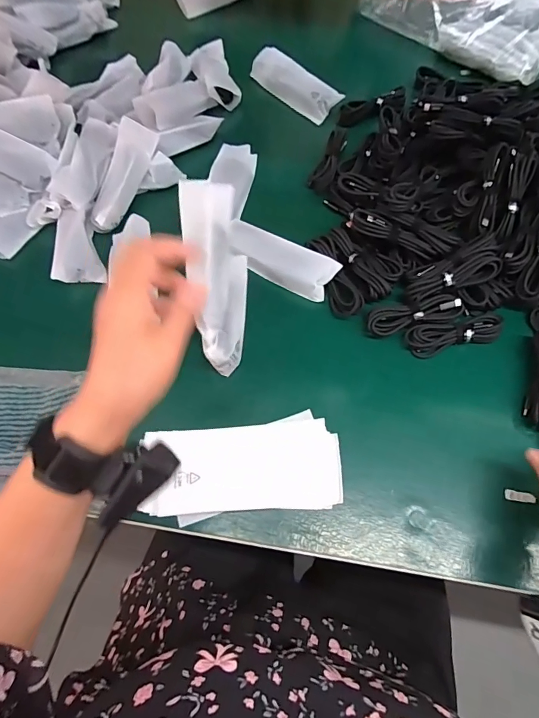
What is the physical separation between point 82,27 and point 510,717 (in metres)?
1.112

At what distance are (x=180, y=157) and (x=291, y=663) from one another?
617 mm

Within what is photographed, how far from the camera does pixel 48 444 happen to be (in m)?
0.261

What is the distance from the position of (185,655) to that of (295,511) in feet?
0.583

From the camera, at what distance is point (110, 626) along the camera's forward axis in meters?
0.428

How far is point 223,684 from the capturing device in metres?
0.216

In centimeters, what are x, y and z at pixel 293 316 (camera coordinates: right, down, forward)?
(3.0, -5.4, 51.5)

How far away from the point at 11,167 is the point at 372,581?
0.687 m

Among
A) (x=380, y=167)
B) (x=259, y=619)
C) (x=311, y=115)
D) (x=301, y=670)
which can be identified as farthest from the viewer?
(x=311, y=115)

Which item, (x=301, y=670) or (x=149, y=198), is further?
(x=149, y=198)

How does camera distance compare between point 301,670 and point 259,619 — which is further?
point 259,619

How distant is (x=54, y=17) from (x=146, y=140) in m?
0.358

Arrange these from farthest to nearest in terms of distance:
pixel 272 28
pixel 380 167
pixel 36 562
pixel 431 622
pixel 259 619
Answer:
pixel 272 28
pixel 380 167
pixel 431 622
pixel 259 619
pixel 36 562

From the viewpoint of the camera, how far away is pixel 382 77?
84.7 cm

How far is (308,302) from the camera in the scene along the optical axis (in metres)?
0.506

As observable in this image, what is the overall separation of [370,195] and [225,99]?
30.4 centimetres

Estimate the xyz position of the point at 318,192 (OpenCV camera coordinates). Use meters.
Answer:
(0.070, -0.235, 0.581)

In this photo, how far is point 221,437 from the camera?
1.372ft

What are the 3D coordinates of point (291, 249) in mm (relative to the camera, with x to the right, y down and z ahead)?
(28, -133, 497)

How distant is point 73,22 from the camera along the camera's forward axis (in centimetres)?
70.2

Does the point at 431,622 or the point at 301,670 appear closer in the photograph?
the point at 301,670

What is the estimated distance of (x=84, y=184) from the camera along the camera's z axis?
1.758 ft

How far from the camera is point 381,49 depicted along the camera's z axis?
32.26 inches
